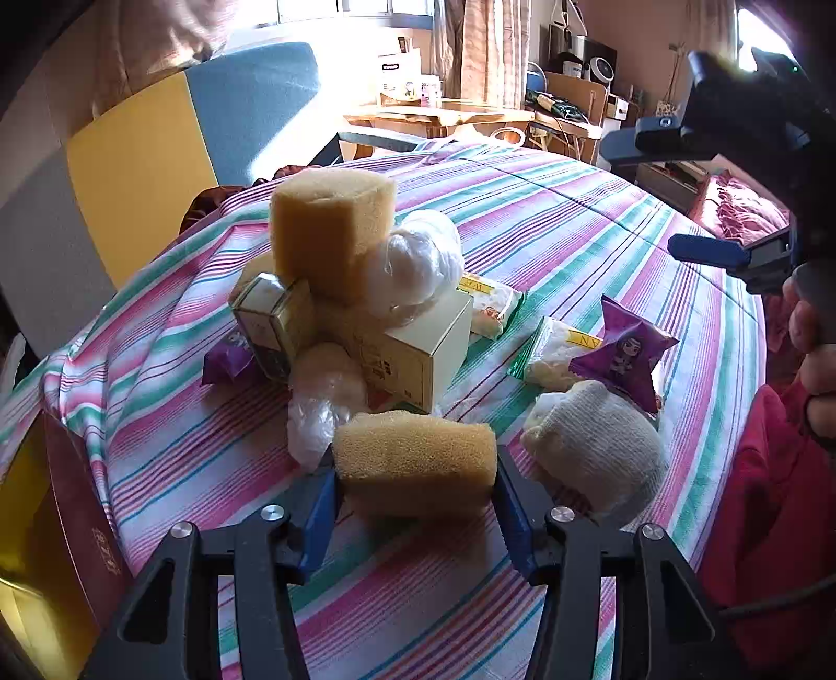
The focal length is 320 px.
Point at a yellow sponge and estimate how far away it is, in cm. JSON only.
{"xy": [402, 463], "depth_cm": 9.9}
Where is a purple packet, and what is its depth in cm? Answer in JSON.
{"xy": [634, 346], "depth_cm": 13.6}
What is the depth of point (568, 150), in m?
1.450
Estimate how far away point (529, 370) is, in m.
0.183
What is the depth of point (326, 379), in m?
0.156
